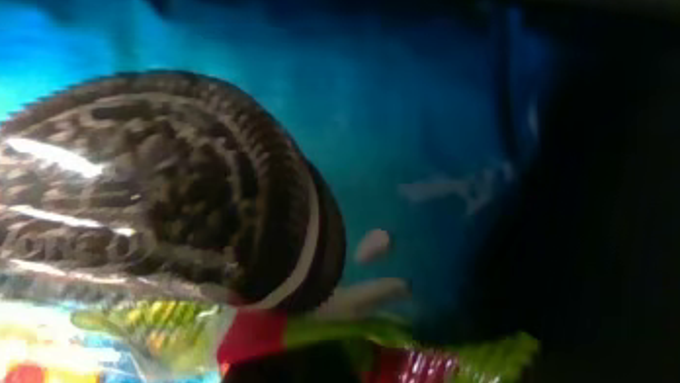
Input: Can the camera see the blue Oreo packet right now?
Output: Yes.
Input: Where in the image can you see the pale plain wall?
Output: I don't see the pale plain wall anywhere in the frame.
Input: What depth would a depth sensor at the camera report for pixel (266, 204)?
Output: 7.3 centimetres.
